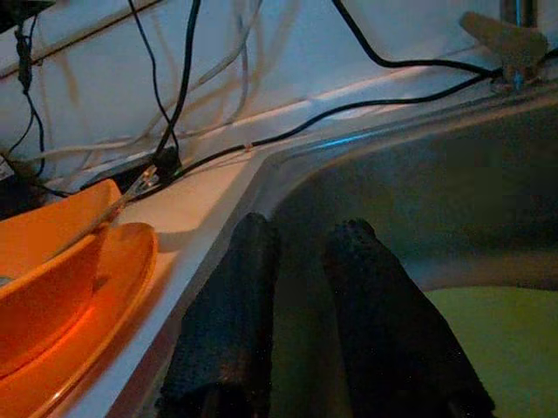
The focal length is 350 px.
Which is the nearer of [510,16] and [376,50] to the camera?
[510,16]

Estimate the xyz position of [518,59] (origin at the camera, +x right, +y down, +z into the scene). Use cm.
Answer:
(19.5, -11.9, 28.3)

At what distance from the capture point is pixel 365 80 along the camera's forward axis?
39.0 cm

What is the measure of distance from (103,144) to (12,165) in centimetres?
16.4

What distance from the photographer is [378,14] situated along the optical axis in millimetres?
354

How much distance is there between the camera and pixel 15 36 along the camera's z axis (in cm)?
41.7

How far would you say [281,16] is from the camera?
37.6 centimetres

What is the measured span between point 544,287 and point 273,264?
0.336m

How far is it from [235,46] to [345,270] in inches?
15.03

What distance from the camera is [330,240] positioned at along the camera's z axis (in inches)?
3.77

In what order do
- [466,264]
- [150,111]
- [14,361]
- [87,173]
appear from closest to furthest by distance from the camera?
1. [14,361]
2. [466,264]
3. [150,111]
4. [87,173]

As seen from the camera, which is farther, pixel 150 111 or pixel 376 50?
pixel 150 111

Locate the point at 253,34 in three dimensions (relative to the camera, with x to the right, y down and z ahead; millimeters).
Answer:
(-30, -192, 391)

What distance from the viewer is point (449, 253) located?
0.346m

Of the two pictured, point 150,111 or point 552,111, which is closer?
point 552,111

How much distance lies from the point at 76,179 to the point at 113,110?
14.0 centimetres

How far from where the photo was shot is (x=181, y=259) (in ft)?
0.823

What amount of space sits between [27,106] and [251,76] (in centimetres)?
34.1

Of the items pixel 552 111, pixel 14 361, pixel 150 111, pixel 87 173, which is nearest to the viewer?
pixel 14 361

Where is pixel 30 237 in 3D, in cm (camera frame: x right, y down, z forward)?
(-20.0, 2.6, 27.7)

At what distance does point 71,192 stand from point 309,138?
38.7 centimetres

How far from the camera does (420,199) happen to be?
0.330 metres

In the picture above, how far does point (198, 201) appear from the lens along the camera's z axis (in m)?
0.350
